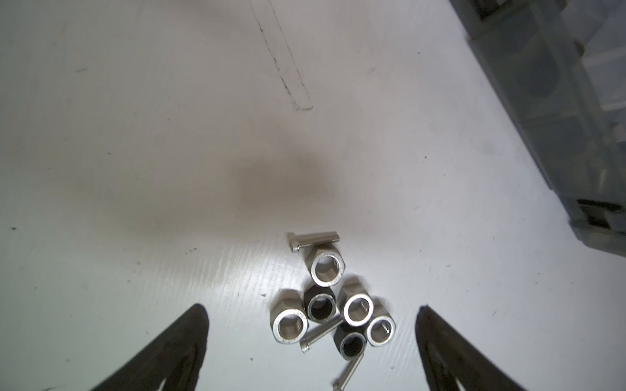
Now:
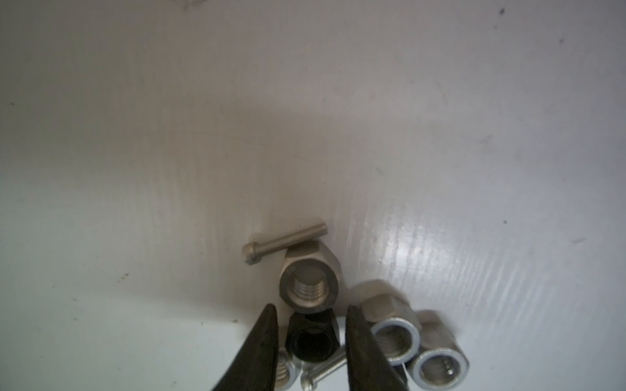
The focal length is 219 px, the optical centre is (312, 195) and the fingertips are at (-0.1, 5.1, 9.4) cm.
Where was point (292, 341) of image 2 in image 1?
[308, 304]
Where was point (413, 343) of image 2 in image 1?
[371, 311]
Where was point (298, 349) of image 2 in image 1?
[311, 310]
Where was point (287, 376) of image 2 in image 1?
[301, 329]
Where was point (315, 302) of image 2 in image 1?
[326, 282]
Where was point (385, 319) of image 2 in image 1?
[357, 294]
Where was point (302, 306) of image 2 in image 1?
[318, 283]
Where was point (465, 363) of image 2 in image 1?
[394, 326]
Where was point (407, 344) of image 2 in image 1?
[366, 312]
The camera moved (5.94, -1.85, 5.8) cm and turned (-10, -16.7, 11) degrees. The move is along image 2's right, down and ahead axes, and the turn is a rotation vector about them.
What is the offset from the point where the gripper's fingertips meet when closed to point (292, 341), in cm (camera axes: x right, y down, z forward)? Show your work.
Match in image 1: (308, 304)
Lens distortion: small
With the camera's turn undone = (308, 304) rotated by (10, 16.7, -11) degrees = (388, 257)
Parallax in x = 388 - 292 = 96 px
Pixels from centre = 388 - 312 = 76 px
Depth = (focal length × move right - pixels from centre × move ahead) / parallax = (219 × 5.94 - 76 × 5.8) / 96 = (1300.86 - 440.8) / 96 = 860.06 / 96 = 9.0 cm
Right of the camera ≈ -0.8 cm
Down from the camera ≈ 5.6 cm
Offset = (right, down, depth) - fingertips = (-0.8, 5.6, 9.0) - (-0.1, 5.1, 9.4) = (-0.7, 0.5, -0.4) cm
Between the fingers? yes
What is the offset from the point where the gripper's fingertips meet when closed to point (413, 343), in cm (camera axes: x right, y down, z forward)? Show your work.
Match in image 1: (371, 311)
Lens distortion: small
With the camera's turn undone = (371, 311) rotated by (10, 16.7, -11) degrees = (460, 258)
Parallax in y = 258 - 343 = -85 px
Pixels from centre = 258 - 195 = 63 px
Depth = (focal length × move down - pixels from centre × move ahead) / parallax = (219 × (-1.85) - 63 × 5.8) / (-85) = (-405.15 - 365.4) / (-85) = -770.55 / (-85) = 9.1 cm
Right of the camera ≈ 4.2 cm
Down from the camera ≈ 5.8 cm
Offset = (right, down, depth) - fingertips = (4.2, 5.8, 9.1) - (-0.1, 5.1, 9.4) = (4.3, 0.7, -0.3) cm
Between the fingers? maybe
